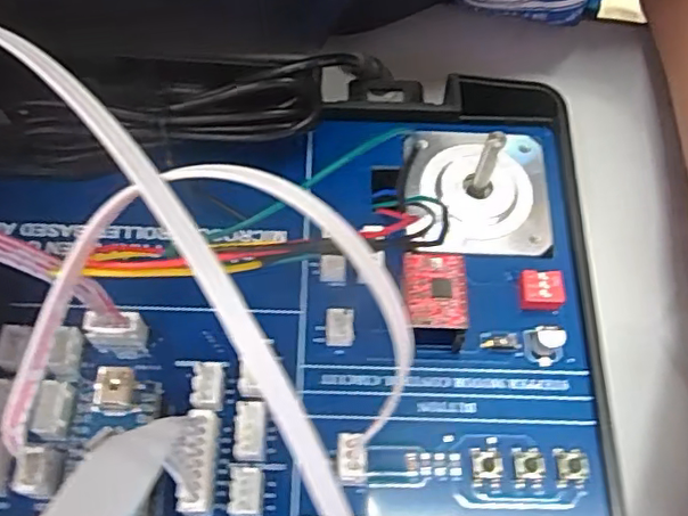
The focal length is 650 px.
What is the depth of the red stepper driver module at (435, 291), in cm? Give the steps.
Endpoints: (435, 252), (435, 329)
Physical size ≈ 2.0 cm
Size in the image = 329 − 252 = 77 px
Depth = focal length × physical size ÷ size in the image = 650 × 2.0 ÷ 77 = 16.9 cm
